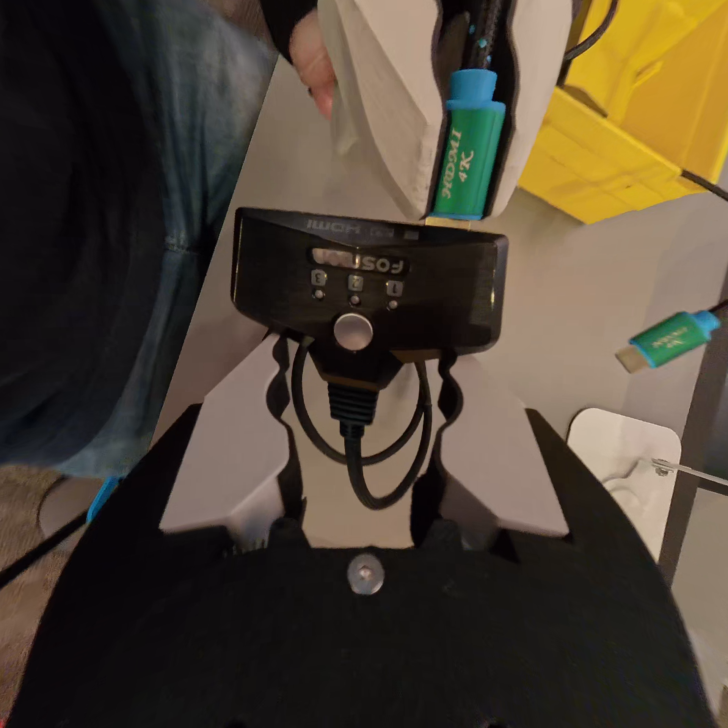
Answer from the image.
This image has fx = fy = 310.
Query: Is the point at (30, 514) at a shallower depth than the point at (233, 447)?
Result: no
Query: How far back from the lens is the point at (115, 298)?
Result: That's 9.8 inches.
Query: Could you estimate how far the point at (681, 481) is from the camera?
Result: It's about 15.3 inches away.
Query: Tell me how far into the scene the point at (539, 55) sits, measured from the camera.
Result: Maybe 3.3 inches.
